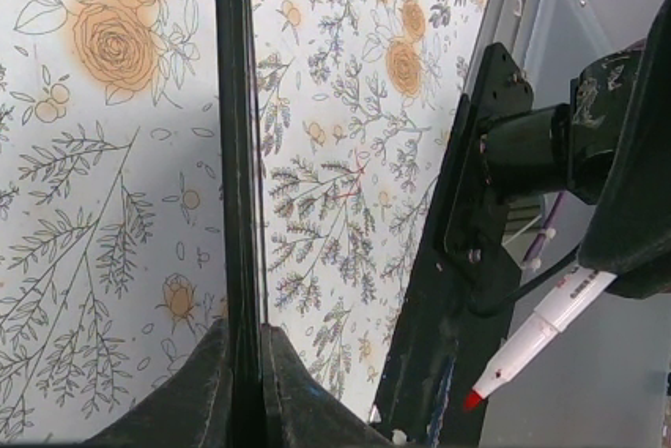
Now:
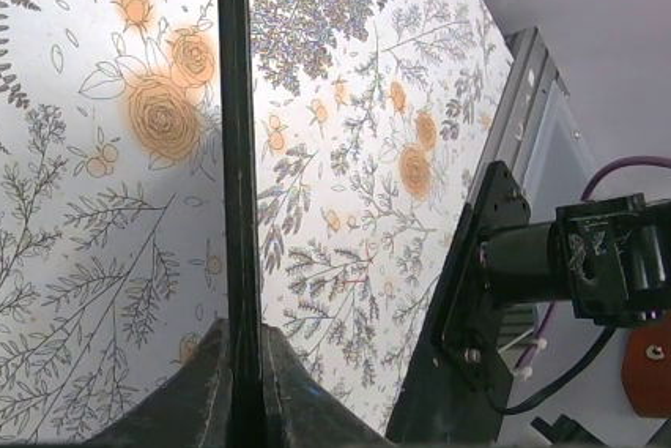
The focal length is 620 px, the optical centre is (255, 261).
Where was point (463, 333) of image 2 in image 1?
[467, 233]
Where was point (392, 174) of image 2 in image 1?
[379, 73]
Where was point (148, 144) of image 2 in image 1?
[102, 77]
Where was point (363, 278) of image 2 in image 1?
[355, 190]
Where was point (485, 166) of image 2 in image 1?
[482, 51]
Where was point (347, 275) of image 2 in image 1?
[337, 189]
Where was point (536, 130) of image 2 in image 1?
[536, 2]
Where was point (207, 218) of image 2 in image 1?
[177, 150]
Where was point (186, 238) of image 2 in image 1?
[157, 175]
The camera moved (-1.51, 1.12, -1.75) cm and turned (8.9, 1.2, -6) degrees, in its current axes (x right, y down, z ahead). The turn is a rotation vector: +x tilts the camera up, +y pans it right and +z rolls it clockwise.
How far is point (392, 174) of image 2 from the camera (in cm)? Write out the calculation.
Same point in image 1: (379, 73)
Lens distortion: small
With the camera's turn undone = (379, 73) rotated by (-8.9, -1.2, 6) degrees = (375, 187)
Disparity in x = 375 − 392 = -17 px
Pixels from centre = 375 − 255 = 120 px
Depth = (focal length × move right − pixels from centre × move ahead) ÷ disparity = (620 × (-1.51) − 120 × (-1.75)) ÷ (-17) = (-936.2 − (-210)) ÷ (-17) = -726.2 ÷ (-17) = 42.7 cm
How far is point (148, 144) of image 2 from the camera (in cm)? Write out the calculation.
Same point in image 1: (102, 77)
Lens distortion: small
With the camera's turn undone = (102, 77) rotated by (-8.9, -1.2, 6) degrees = (108, 162)
Disparity in x = 108 − 148 = -40 px
Pixels from centre = 108 − 255 = -147 px
Depth = (focal length × move right − pixels from centre × move ahead) ÷ disparity = (620 × (-1.51) − (-147) × (-1.75)) ÷ (-40) = (-936.2 − 257.25) ÷ (-40) = -1193.45 ÷ (-40) = 29.8 cm
